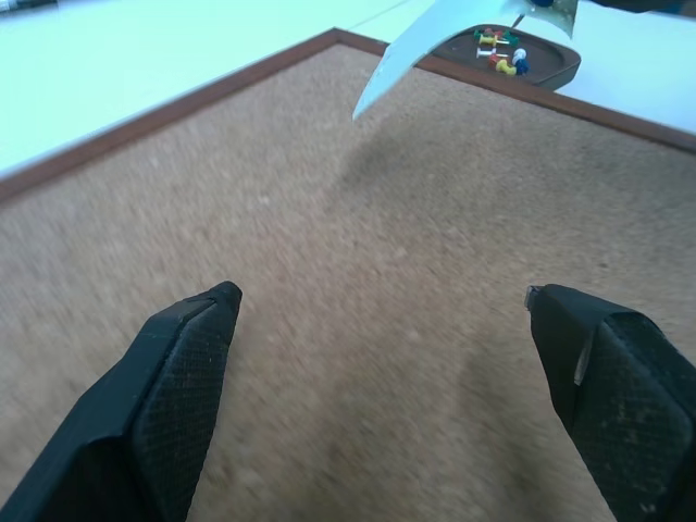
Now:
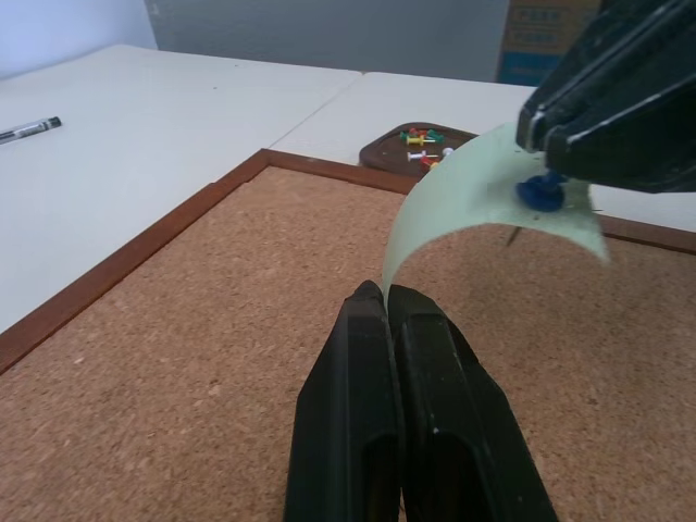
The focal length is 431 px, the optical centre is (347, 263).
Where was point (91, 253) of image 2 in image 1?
[171, 94]
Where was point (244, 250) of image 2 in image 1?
[306, 106]
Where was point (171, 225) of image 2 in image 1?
[243, 77]
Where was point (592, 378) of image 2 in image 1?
[606, 249]
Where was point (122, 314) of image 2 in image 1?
[194, 138]
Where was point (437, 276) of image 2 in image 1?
[482, 151]
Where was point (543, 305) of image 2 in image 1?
[578, 188]
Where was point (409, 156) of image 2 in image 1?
[478, 52]
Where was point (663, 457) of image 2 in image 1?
[653, 313]
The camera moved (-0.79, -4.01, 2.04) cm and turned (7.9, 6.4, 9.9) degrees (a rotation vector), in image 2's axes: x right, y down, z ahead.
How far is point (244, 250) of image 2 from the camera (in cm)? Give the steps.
In image 1: (306, 106)
Lens distortion: small
With the camera's turn undone = (306, 106) rotated by (-7.9, -6.4, -9.9) degrees = (238, 181)
Shift in y = 181 - 250 = -69 px
Pixels from centre = 181 - 263 = -82 px
Depth = (focal length * move down - pixels from centre * move ahead) / shift = (431 * (-4.01) - (-82) * 2.04) / (-69) = (-1728.31 - (-167.28)) / (-69) = -1561.03 / (-69) = 22.6 cm
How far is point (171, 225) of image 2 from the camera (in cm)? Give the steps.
In image 1: (243, 77)
Lens distortion: small
With the camera's turn undone = (243, 77) rotated by (-7.9, -6.4, -9.9) degrees = (171, 162)
Shift in y = 162 - 225 = -63 px
Pixels from centre = 162 - 263 = -101 px
Depth = (focal length * move down - pixels from centre * move ahead) / shift = (431 * (-4.01) - (-101) * 2.04) / (-63) = (-1728.31 - (-206.04)) / (-63) = -1522.27 / (-63) = 24.2 cm
